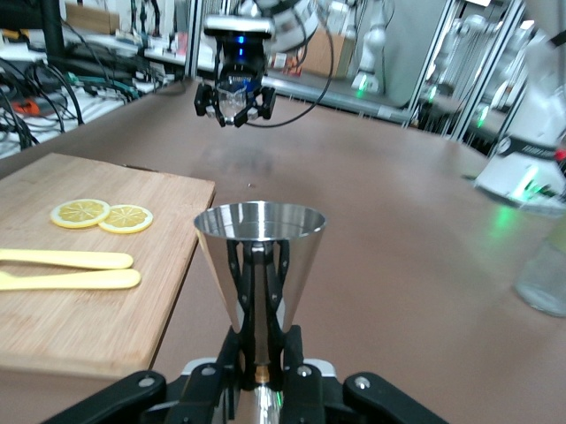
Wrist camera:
measured depth of the point at [186, 130]: 79.1 cm
dist the point at [508, 370] to the point at [225, 371]: 33.9 cm
the point at [16, 388] depth estimate: 22.4 cm
camera distance the point at [119, 104] minus the point at [508, 370]: 53.3 cm
distant one of the point at [225, 371], the point at [135, 77]: The point at [135, 77]
camera depth of the point at [266, 363]: 12.6 cm
3D dist the point at [119, 104] to the point at [266, 363]: 91.9 cm
